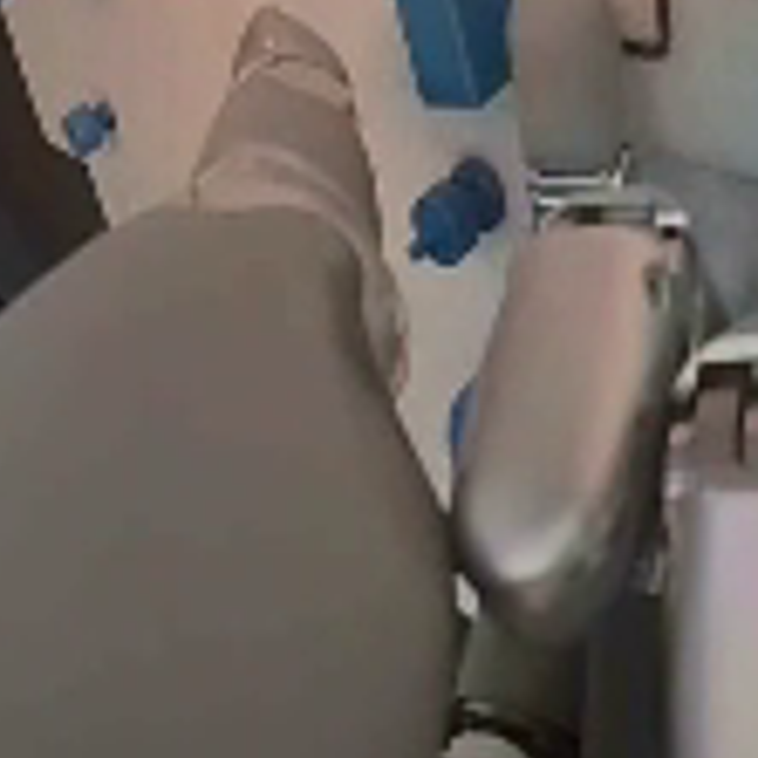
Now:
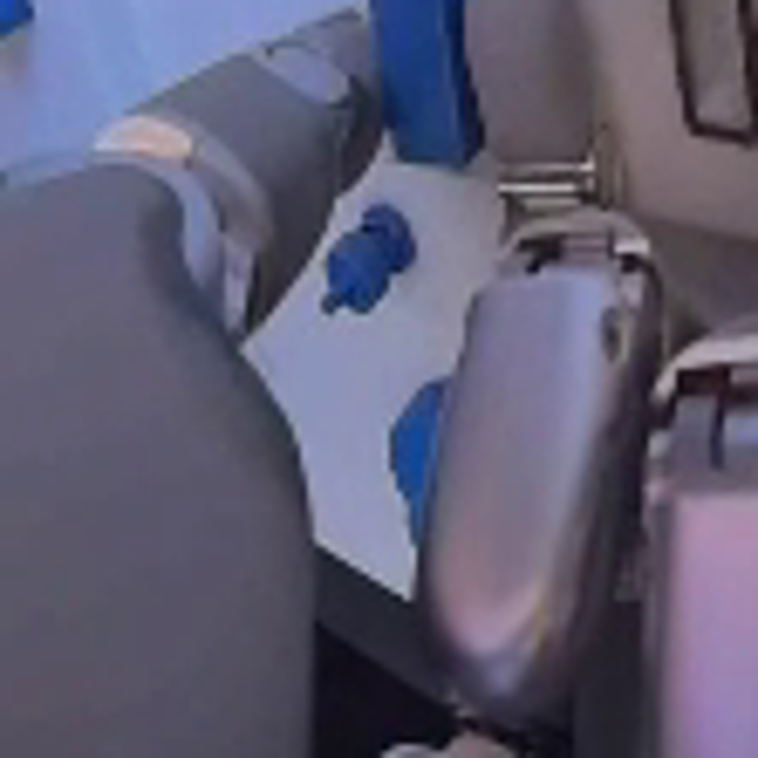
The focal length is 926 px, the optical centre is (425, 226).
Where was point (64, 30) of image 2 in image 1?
out of view
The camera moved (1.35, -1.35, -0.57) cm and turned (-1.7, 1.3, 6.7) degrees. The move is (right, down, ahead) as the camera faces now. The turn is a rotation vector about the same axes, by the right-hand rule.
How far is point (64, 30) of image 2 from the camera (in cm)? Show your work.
Same point in image 1: out of view, so can't triangulate
Estimated depth ≈ 22.2 cm
